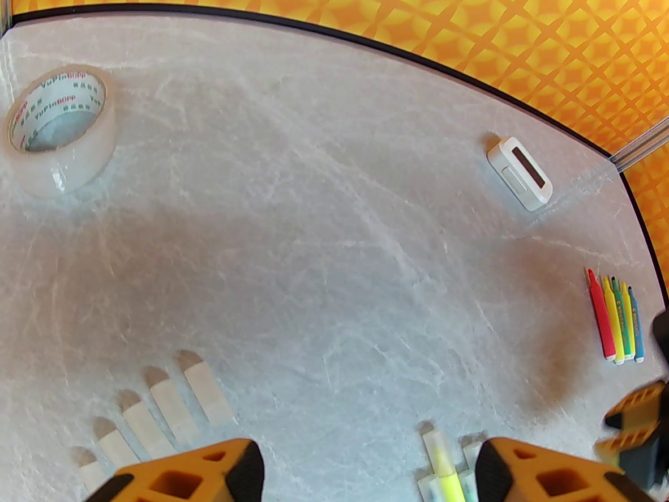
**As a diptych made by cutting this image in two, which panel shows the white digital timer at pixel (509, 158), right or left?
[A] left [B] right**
[B] right

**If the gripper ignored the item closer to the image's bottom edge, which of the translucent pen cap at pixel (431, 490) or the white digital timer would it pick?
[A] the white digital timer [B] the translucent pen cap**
[A] the white digital timer

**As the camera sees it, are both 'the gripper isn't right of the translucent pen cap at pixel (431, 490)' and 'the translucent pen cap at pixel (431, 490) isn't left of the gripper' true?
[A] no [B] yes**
[B] yes

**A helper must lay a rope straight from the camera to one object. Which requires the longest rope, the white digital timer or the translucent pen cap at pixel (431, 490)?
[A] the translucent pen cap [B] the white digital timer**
[B] the white digital timer

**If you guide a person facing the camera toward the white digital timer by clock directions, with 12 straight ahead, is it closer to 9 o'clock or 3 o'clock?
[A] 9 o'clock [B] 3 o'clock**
[A] 9 o'clock

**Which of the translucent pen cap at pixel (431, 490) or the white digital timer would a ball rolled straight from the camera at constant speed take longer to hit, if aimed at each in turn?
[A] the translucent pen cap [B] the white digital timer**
[B] the white digital timer

